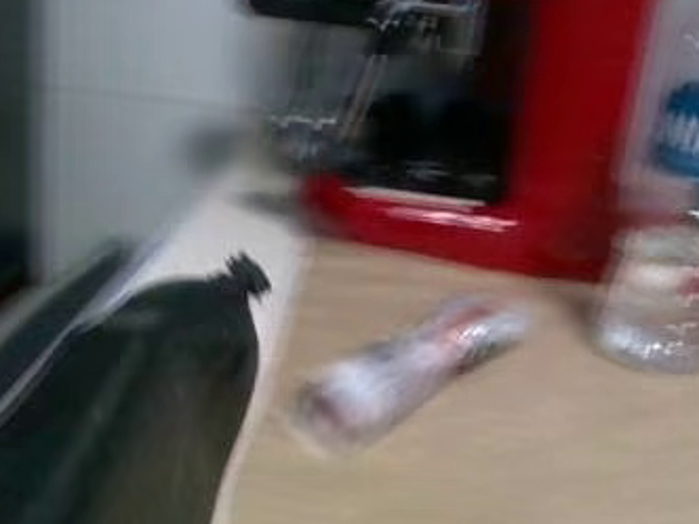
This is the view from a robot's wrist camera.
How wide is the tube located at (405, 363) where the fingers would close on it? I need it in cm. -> Looks like 3.0 centimetres.
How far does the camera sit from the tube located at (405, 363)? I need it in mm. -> I'd estimate 346 millimetres.
